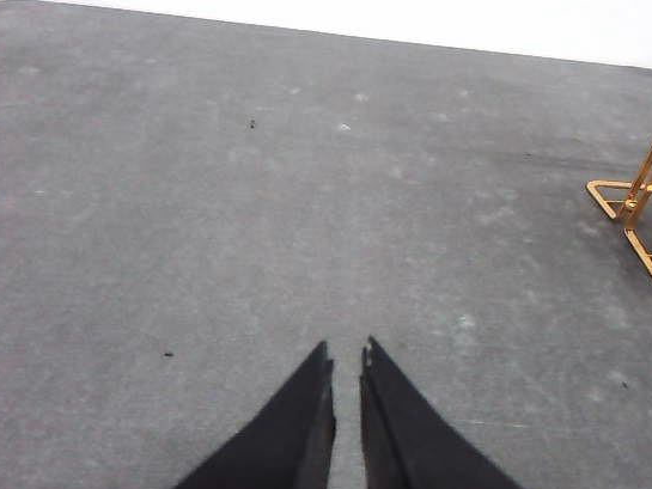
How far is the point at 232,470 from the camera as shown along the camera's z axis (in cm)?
7.8

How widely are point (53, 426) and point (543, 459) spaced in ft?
0.658

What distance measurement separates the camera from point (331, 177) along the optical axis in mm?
400

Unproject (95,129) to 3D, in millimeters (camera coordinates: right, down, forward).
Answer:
(-177, -88, 423)

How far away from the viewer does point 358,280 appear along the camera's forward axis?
31.1cm

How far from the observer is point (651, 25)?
0.660 m

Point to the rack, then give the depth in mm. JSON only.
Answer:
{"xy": [644, 197], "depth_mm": 362}

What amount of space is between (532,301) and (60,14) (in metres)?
0.623

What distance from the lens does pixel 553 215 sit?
387 millimetres

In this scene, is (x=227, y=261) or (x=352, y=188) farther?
(x=352, y=188)

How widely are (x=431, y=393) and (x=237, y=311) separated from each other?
10.5 cm

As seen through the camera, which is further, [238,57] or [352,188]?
[238,57]

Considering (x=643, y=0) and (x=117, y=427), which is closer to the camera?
(x=117, y=427)

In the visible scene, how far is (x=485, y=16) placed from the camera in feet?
2.186

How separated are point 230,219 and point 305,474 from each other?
10.78 inches

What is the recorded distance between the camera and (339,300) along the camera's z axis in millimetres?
296

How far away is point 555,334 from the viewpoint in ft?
0.952

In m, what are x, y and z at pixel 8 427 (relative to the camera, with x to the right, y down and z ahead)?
(-0.124, 0.072, 0.221)
